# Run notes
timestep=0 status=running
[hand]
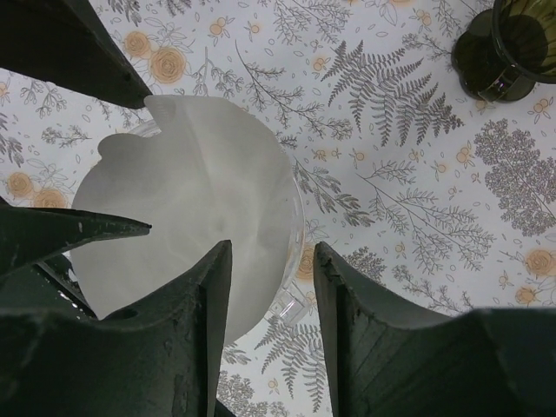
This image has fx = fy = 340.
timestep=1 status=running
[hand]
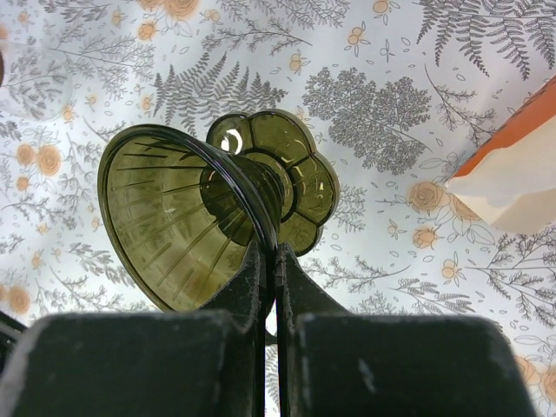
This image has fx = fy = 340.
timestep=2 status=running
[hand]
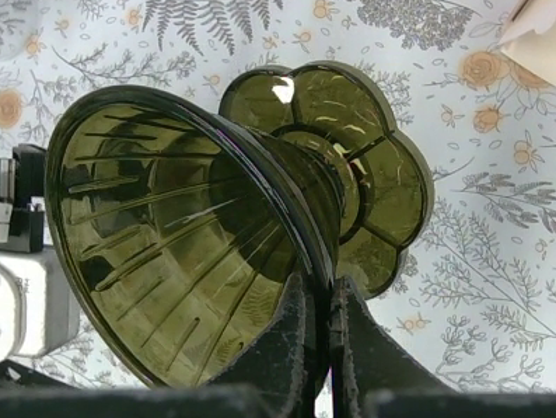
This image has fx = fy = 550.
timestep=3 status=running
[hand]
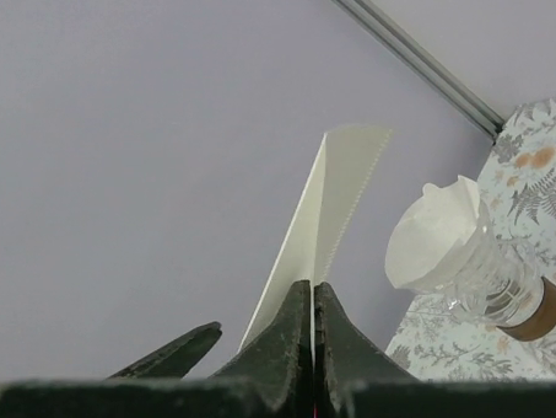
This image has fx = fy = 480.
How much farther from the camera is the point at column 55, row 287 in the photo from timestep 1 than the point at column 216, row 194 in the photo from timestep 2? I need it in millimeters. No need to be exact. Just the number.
238

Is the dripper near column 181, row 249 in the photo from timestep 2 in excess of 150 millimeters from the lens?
Yes.

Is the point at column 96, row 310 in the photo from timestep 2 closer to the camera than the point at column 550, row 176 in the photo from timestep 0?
Yes.

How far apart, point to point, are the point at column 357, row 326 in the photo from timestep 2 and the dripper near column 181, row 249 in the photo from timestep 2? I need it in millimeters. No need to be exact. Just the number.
117

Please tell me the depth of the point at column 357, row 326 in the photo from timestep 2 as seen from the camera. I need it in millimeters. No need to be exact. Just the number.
103

